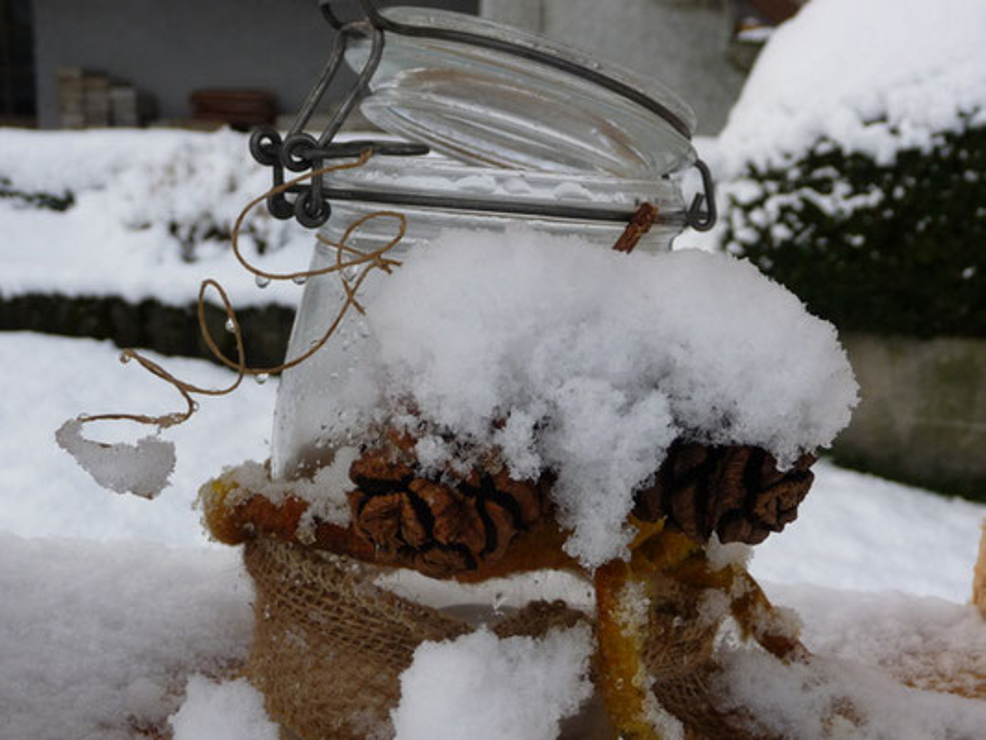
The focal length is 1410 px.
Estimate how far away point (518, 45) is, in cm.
38.0
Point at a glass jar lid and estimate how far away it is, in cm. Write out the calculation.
Location: (520, 104)
Opposite edges: (346, 60), (694, 152)
Apparent size = √((694 - 346)² + (152 - 60)²) = 360 px
Real size ≈ 10.3 cm
Distance from the camera = focal length · real size / apparent size = 1410 · 10.3 / 360 = 40.3 cm
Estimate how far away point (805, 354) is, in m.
0.34
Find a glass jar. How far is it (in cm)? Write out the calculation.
Location: (491, 185)
Opposite edges: (272, 437), (616, 67)
Apparent size = √((616 - 272)² + (437 - 67)²) = 505 px
Real size ≈ 14.3 cm
Distance from the camera = focal length · real size / apparent size = 1410 · 14.3 / 505 = 39.9 cm
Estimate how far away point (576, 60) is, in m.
0.38
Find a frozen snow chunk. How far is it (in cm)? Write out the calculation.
Location: (121, 461)
Opposite edges: (56, 439), (169, 476)
Apparent size = √((169 - 56)² + (476 - 439)²) = 119 px
Real size ≈ 3.2 cm
Distance from the camera = focal length · real size / apparent size = 1410 · 3.2 / 119 = 37.9 cm
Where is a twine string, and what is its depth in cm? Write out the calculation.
Location: (271, 276)
Opposite edges: (78, 420), (400, 213)
Apparent size = √((400 - 78)² + (420 - 213)²) = 383 px
Real size ≈ 10.2 cm
Distance from the camera = focal length · real size / apparent size = 1410 · 10.2 / 383 = 37.6 cm
